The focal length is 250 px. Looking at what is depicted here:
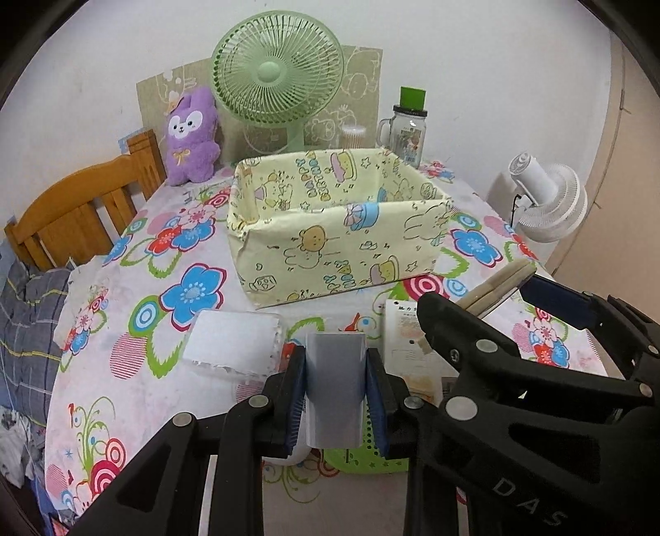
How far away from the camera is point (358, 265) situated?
0.230 m

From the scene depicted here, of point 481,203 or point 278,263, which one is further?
point 481,203

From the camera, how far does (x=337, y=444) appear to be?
9.7 cm

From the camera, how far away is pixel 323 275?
8.98 inches

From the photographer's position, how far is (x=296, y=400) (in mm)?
83

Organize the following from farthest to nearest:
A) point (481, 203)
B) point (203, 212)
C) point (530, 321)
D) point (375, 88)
point (375, 88) → point (481, 203) → point (203, 212) → point (530, 321)

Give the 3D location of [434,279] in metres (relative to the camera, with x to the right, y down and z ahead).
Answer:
(0.117, -0.010, 0.275)

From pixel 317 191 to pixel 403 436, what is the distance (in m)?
0.313

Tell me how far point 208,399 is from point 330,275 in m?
0.156

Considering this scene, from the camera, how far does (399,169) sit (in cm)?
27.6

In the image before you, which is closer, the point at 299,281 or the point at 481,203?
the point at 299,281

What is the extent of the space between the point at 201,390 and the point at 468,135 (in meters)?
0.840

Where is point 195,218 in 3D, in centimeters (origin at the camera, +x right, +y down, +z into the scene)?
(-22.7, -11.6, 36.6)

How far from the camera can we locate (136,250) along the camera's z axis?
31.4 cm

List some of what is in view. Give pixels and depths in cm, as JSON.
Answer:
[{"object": "grey block", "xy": [336, 388], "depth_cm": 9.8}]

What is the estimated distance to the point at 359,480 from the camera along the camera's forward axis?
143mm

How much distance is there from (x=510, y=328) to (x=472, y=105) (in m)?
0.657

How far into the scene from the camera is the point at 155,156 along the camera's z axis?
1.498 ft
